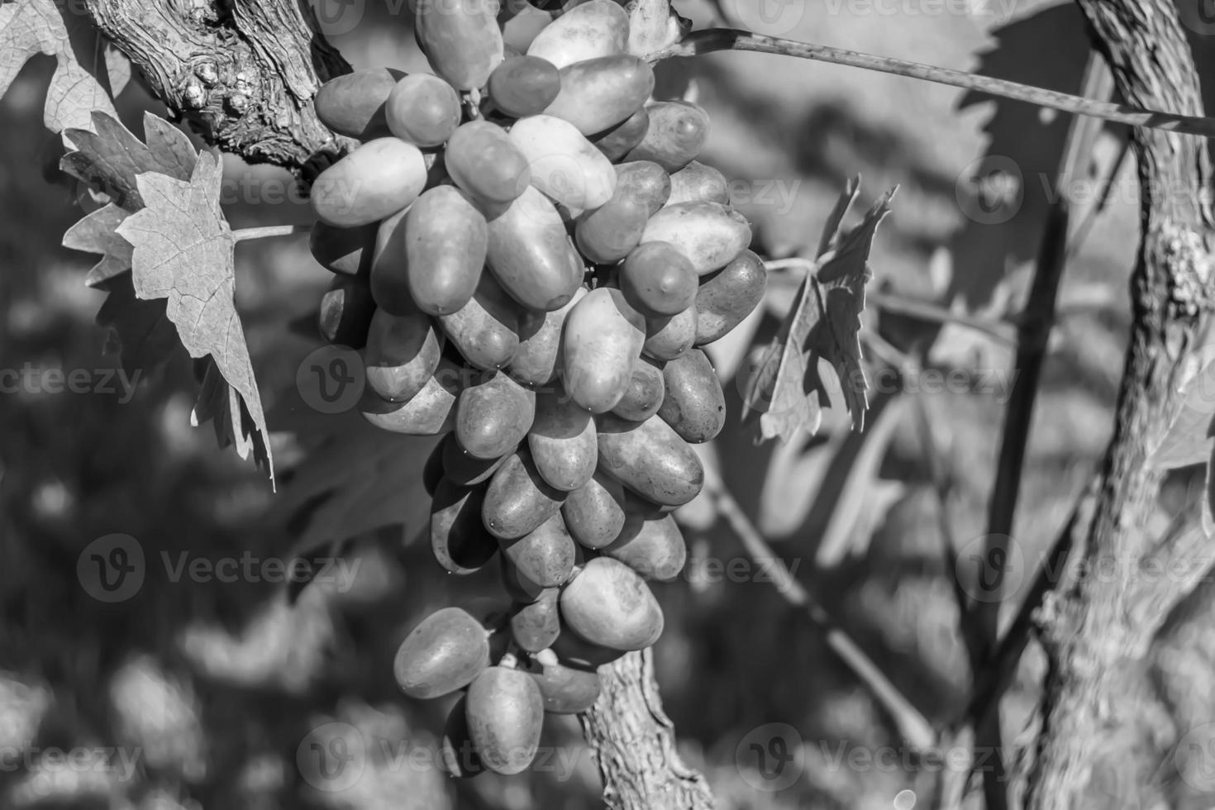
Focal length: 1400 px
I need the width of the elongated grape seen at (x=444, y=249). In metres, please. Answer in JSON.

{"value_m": 0.016}

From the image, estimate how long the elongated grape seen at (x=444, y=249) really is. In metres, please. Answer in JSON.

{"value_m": 0.026}

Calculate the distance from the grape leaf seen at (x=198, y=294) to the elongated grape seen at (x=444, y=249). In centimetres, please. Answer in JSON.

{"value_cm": 7.0}

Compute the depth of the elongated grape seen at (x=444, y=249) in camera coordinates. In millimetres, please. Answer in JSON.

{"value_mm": 282}

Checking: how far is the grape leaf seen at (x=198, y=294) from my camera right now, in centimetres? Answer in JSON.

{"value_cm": 31.8}

